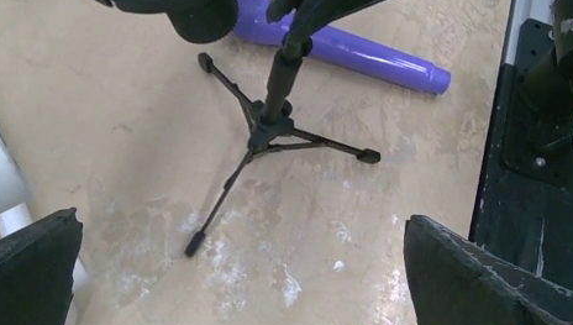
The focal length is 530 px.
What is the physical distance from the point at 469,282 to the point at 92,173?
41.3cm

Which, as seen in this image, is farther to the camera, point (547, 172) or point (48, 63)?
point (547, 172)

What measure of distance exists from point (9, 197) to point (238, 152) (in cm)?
34.4

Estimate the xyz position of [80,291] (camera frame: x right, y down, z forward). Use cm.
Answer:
(-16.5, 10.2, 42.3)

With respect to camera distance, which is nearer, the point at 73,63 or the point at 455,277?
the point at 455,277

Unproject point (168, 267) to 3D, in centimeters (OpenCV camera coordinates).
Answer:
(-9.8, 8.7, 44.2)

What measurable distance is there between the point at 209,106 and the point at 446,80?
0.783 feet

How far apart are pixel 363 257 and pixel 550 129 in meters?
0.243

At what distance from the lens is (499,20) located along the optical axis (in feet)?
2.023

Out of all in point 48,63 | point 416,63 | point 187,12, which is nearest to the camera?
point 187,12

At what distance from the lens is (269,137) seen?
1.419 feet

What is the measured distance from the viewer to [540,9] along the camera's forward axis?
2.063 feet

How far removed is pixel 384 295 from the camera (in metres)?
0.465

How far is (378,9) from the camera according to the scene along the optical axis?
0.592 meters

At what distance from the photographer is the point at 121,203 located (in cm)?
45.6

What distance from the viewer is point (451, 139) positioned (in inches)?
21.26

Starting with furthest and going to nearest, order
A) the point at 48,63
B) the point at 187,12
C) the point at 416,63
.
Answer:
the point at 416,63, the point at 48,63, the point at 187,12

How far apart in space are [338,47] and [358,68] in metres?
0.031

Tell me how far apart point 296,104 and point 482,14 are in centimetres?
26.3

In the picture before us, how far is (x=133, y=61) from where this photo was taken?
0.513 metres

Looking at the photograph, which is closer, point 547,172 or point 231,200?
point 231,200

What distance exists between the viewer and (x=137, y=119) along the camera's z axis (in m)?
0.489

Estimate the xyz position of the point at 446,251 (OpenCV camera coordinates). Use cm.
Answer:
(3.5, 1.9, 11.7)
